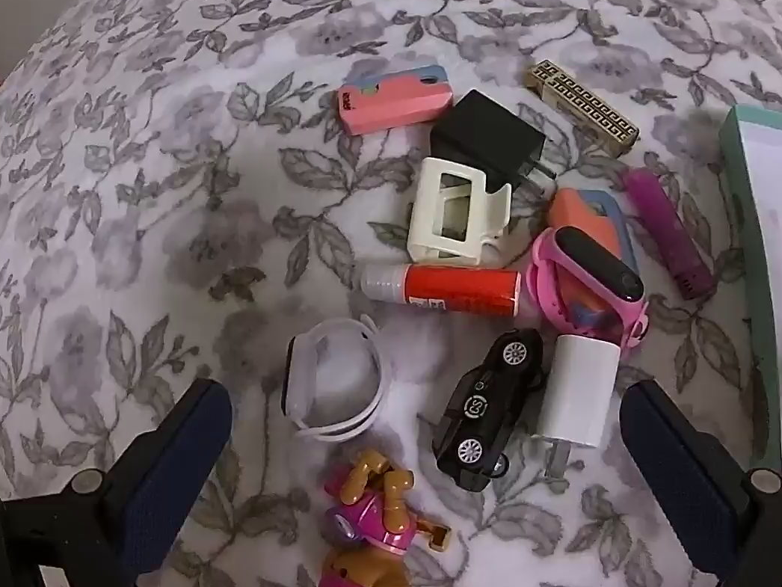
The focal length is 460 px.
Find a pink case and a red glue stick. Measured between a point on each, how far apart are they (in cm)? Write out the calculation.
Pink case: pixel (396, 99), depth ~ 27.0 cm
Red glue stick: pixel (448, 290), depth ~ 21.1 cm
Difference in the image plane ~ 11.4 cm
Depth difference = 27.0 - 21.1 = 5.9 cm
Straight-line distance = sqrt(difference in the image plane**2 + depth difference**2) = sqrt(11.4**2 + 5.9**2) = 12.8 cm
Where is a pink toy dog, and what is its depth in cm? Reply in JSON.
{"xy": [370, 546], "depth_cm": 16.3}
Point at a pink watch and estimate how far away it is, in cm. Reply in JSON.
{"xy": [587, 281], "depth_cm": 18.2}
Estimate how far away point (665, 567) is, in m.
0.156
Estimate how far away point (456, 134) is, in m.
0.241
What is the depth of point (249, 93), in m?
0.318
